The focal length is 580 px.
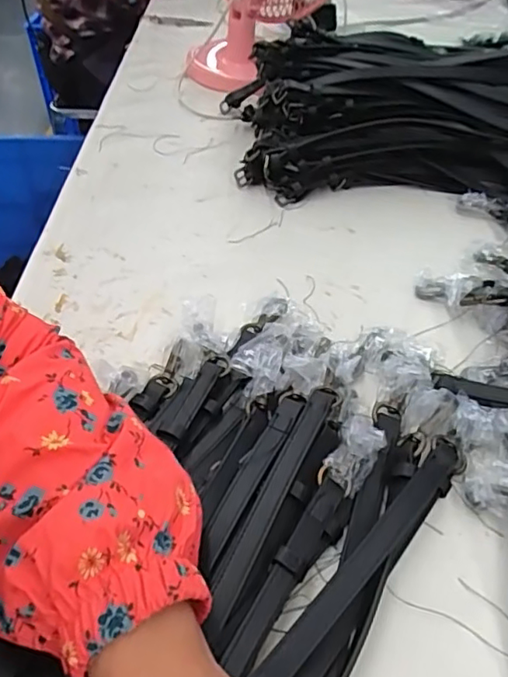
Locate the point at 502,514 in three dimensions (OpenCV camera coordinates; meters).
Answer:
(0.152, 0.108, 0.358)

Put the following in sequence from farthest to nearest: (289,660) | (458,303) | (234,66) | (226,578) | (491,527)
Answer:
(234,66) > (458,303) > (491,527) > (226,578) > (289,660)

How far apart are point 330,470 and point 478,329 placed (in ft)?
0.695

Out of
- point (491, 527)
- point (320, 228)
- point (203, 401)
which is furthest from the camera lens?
point (320, 228)

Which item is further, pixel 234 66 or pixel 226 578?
pixel 234 66

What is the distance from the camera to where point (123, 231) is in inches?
22.46

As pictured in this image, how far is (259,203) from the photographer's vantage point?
62.6 centimetres

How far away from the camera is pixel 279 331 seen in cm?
45.5

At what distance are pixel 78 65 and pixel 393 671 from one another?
135.9 cm

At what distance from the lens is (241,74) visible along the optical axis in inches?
33.26

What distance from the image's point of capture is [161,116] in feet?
2.429

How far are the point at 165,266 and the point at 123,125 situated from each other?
0.282 m

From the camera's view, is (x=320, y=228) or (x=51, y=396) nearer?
(x=51, y=396)

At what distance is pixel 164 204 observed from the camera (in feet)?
2.008

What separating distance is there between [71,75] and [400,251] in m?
1.080

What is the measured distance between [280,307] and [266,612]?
0.805 ft

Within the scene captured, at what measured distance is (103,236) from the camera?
22.12 inches

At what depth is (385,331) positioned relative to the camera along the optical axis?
46.2 cm

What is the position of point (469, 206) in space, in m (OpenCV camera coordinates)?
(0.227, -0.140, 0.612)

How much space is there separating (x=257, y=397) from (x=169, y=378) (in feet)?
0.239

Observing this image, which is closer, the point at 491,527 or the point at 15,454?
the point at 15,454

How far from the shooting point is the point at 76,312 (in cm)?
48.8

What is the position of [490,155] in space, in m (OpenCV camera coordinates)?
(0.254, -0.197, 0.625)
